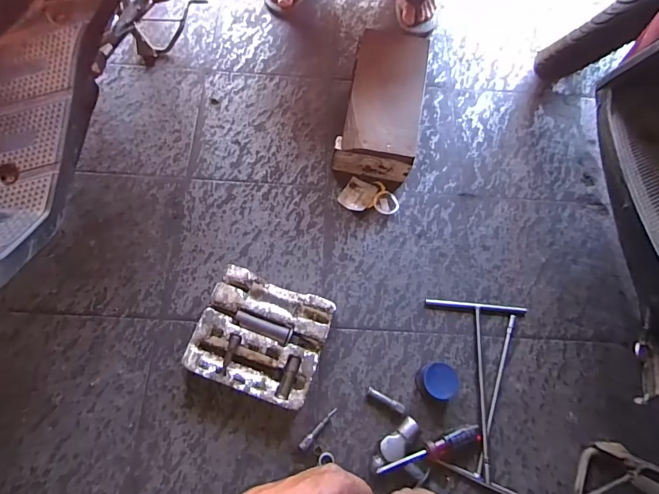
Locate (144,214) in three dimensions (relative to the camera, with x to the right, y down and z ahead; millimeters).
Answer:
(-381, -68, 778)

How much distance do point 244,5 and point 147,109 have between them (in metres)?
0.395

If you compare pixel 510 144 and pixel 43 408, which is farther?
pixel 510 144

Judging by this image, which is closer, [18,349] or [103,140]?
[18,349]

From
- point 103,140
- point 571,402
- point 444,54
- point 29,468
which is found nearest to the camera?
point 29,468

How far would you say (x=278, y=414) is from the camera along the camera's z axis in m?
0.664

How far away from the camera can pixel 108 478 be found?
0.616m

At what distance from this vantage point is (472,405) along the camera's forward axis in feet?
2.286

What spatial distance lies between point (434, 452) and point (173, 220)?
2.091 ft

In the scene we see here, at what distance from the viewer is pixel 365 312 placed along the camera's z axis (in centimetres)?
74.3

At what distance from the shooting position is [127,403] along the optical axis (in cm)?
65.3

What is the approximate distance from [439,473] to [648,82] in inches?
29.36

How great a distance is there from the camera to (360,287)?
759 millimetres

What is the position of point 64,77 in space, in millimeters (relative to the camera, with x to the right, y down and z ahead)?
(-365, -234, 514)

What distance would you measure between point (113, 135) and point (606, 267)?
108.1 cm

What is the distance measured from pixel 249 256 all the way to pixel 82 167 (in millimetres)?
413

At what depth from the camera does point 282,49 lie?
949mm

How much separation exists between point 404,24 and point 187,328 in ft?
2.982

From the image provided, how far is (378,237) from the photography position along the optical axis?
79.5 centimetres

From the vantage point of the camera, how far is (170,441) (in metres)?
0.642

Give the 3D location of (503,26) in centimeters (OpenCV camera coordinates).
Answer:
(47.8, -60.8, 106.0)

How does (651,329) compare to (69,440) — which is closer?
(651,329)

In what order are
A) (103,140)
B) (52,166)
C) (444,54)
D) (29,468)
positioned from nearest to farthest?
(52,166), (29,468), (103,140), (444,54)
